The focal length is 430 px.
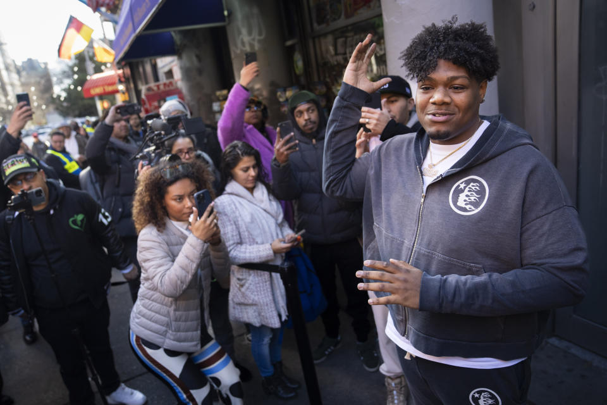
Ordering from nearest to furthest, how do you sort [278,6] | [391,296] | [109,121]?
[391,296] → [109,121] → [278,6]

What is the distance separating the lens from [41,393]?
3697 millimetres

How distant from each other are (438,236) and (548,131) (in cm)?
202

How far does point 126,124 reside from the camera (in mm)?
4695

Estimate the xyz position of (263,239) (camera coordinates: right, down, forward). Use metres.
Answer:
(-0.28, 0.26, 2.97)

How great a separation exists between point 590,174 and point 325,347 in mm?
2316

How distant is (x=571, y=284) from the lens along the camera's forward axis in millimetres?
1310

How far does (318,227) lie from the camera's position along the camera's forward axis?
329cm

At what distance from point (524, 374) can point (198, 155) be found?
9.21 feet

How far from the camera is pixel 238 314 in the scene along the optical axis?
297 cm

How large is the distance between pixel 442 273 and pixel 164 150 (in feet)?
8.46

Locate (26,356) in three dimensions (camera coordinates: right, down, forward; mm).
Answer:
(-2811, 1561, 4359)

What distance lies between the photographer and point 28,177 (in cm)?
300

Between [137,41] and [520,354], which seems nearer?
[520,354]

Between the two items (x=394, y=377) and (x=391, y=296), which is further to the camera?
(x=394, y=377)

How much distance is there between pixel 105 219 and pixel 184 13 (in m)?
3.88

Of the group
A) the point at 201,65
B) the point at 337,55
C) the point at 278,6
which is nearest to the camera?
the point at 337,55

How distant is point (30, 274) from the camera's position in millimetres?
2914

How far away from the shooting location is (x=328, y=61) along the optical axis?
5.74m

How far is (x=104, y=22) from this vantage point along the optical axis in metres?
20.3

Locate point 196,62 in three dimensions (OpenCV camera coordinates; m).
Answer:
(-1.98, -2.59, 7.95)

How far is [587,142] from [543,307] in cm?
194

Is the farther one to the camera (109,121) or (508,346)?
(109,121)
